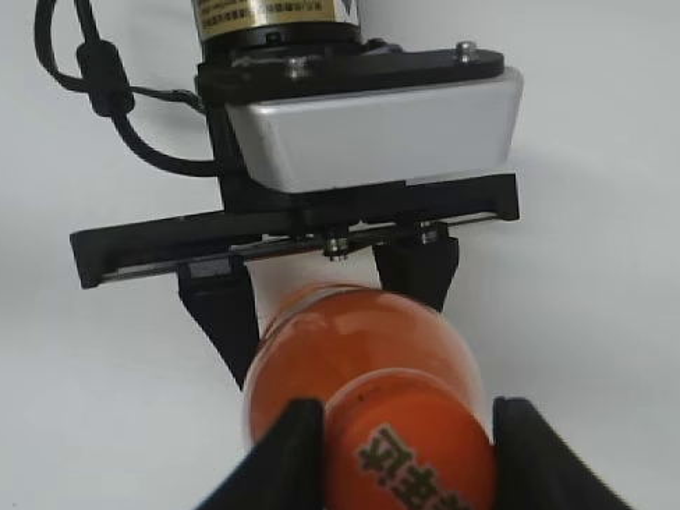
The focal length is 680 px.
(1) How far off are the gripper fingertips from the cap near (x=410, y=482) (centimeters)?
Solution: 1.7cm
